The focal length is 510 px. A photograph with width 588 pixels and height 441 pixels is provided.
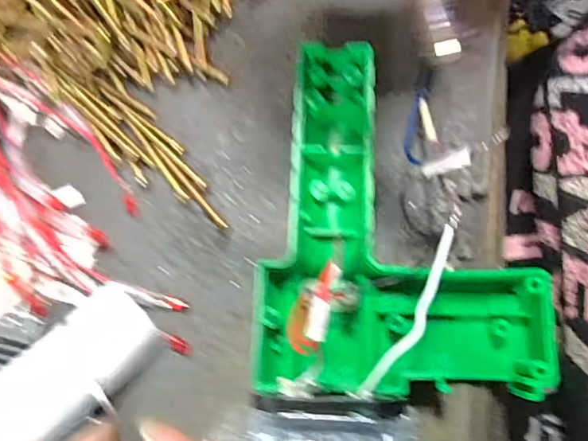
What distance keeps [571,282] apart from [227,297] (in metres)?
0.155

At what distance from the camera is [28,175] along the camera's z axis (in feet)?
0.817

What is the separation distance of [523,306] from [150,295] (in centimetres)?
16.3

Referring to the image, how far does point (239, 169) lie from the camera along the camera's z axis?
0.252m

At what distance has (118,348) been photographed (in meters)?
0.212

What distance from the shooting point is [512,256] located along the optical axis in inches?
11.23

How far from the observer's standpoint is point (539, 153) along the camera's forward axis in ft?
0.828

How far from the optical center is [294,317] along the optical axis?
0.186 m

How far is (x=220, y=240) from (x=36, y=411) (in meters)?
0.100

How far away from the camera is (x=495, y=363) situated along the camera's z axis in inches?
8.48

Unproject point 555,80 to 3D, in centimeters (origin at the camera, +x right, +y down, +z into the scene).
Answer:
(13.0, -7.0, 24.8)

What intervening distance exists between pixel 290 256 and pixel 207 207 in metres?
0.056

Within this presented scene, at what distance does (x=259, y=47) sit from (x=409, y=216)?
0.120 meters

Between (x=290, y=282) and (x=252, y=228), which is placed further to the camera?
(x=252, y=228)

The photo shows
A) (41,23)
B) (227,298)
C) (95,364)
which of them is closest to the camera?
(95,364)

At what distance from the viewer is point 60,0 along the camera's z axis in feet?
0.837

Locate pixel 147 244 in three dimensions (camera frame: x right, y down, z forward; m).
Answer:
(-0.070, 0.012, 0.246)

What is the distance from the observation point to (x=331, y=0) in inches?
10.96

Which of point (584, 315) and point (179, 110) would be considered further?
point (179, 110)

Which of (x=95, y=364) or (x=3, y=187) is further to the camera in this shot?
(x=3, y=187)

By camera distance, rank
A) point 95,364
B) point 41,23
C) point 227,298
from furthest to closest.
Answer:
1. point 41,23
2. point 227,298
3. point 95,364

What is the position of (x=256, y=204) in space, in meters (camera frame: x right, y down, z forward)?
(-0.018, -0.008, 0.249)

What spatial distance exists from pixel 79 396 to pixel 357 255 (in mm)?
125
